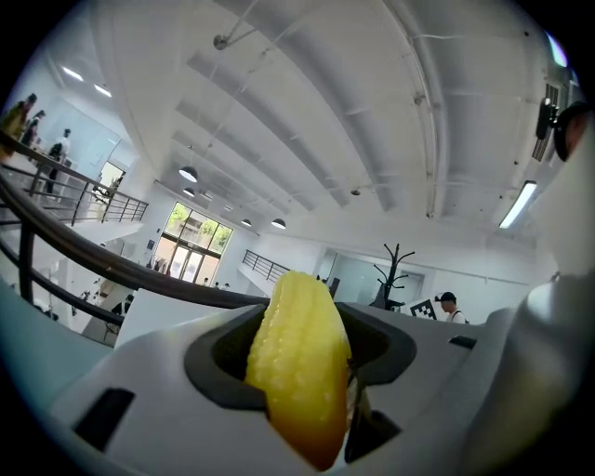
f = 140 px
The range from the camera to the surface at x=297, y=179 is 167.4 in.
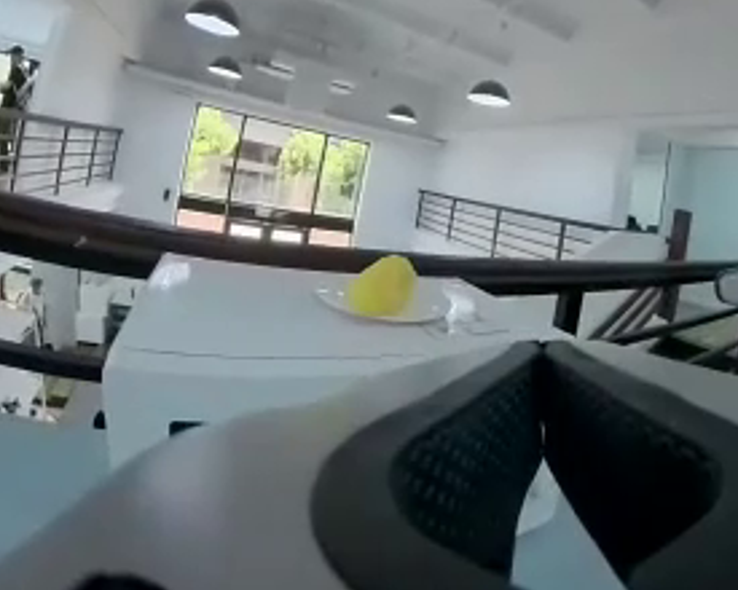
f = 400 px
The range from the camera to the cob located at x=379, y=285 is 17.4 in.
